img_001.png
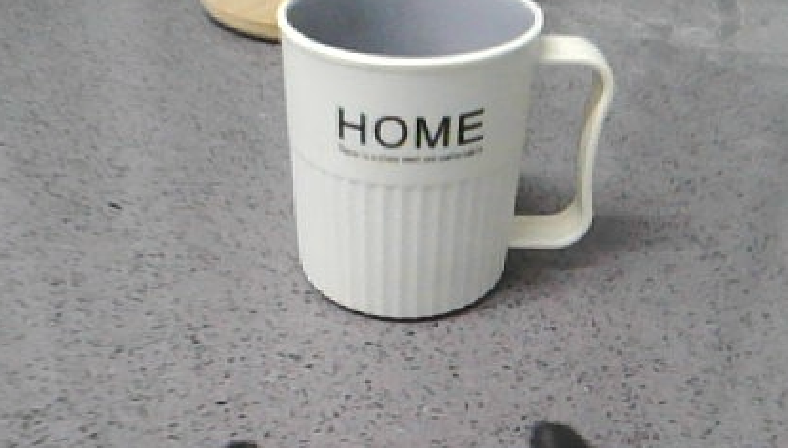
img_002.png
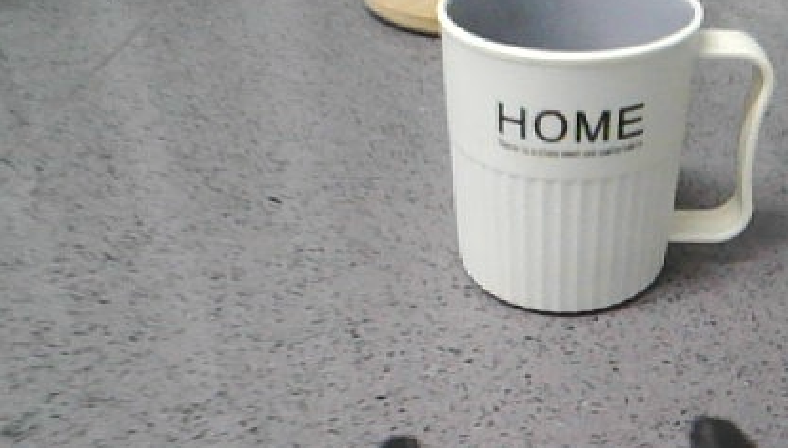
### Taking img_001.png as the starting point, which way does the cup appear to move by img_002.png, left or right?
right

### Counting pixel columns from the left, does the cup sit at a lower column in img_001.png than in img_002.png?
yes

